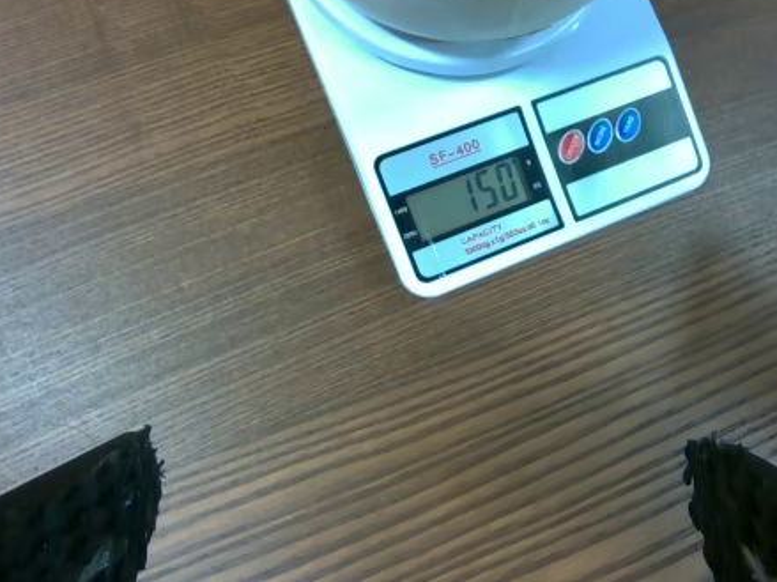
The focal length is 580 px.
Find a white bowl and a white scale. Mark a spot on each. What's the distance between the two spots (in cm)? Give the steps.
White bowl: at (439, 9), depth ≈ 17.3 cm
White scale: at (526, 138), depth ≈ 24.4 cm
Difference in the image plane ≈ 4.4 cm
Depth difference = 24.4 - 17.3 = 7.1 cm
Total distance = √(difference in the image plane² + depth difference²) = √(4.4² + 7.1²) = 8.4 cm
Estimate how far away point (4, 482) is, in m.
0.22
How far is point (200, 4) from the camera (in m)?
0.25
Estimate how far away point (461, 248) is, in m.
0.24
